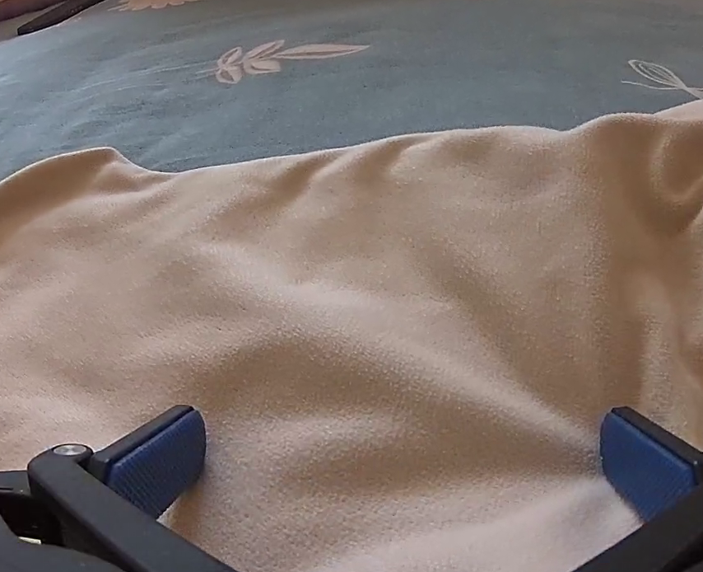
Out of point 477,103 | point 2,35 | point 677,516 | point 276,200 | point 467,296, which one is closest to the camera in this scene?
point 677,516

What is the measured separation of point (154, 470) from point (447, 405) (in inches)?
2.81

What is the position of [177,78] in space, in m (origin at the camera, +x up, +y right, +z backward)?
(0.149, -0.129, -0.417)

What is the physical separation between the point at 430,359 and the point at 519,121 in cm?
18.7

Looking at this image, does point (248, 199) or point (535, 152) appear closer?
point (535, 152)

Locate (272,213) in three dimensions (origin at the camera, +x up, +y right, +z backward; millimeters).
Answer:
(26, -30, -225)

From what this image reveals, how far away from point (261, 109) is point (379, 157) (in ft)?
0.448

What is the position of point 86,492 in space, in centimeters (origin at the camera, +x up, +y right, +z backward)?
(-2.9, -3.8, -7.7)

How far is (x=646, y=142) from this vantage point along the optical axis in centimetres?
18.0

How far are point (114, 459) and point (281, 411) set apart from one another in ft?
0.196

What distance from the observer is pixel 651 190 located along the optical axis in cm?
17.4

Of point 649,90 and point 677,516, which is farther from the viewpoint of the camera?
point 649,90

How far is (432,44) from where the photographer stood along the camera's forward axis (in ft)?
1.354

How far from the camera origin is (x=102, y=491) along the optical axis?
0.079 m

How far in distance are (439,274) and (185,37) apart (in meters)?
0.428

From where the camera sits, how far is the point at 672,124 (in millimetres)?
179

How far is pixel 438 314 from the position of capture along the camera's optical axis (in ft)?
0.564

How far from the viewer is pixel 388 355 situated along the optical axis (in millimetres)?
158

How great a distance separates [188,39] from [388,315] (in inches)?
17.04

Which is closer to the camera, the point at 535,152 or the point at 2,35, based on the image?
the point at 535,152

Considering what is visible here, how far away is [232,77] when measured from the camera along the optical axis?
1.317 feet

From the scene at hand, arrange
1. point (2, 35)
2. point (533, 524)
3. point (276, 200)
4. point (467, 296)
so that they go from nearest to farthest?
point (533, 524), point (467, 296), point (276, 200), point (2, 35)

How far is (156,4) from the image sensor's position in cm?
65.7
